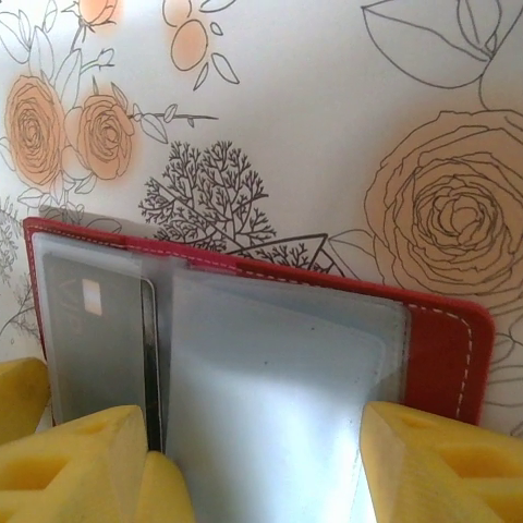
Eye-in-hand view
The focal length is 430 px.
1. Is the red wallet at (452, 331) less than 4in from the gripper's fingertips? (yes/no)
Yes
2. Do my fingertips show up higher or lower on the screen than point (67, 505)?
Higher
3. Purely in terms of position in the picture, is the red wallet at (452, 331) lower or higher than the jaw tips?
Higher
